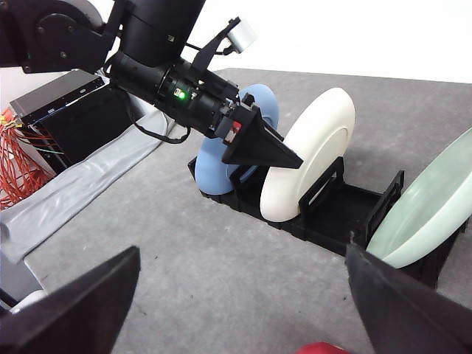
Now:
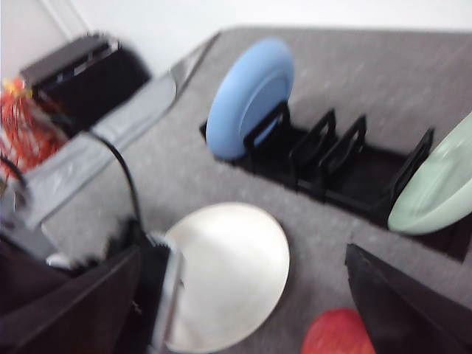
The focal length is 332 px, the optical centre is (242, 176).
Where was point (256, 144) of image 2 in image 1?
[242, 180]
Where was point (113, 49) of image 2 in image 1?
[106, 83]
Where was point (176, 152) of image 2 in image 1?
[164, 187]
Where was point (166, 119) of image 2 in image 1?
[155, 154]
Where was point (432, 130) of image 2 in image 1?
[403, 171]
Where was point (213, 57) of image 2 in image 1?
hidden
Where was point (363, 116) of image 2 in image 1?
[341, 158]
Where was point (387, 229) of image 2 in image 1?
hidden
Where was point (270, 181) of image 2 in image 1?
[254, 217]
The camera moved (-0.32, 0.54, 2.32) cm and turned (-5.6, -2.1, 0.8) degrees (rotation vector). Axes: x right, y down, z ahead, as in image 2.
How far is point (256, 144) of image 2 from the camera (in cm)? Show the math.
Match in image 1: (242, 180)
Lens distortion: small
Without the rotation = (242, 180) rotated by (5.6, 2.1, -0.8) degrees = (254, 147)
Disparity in y = 147 − 144 = 3 px, too small to triangulate
Depth by eye ≈ 52.7 cm
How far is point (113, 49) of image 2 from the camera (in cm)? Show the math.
Match in image 1: (106, 83)
Lens distortion: small
Without the rotation = (106, 83) rotated by (5.6, 2.1, -0.8) degrees = (114, 50)
Disparity in x = 114 − 113 = 1 px, too small to triangulate
Depth by eye ≈ 165.8 cm
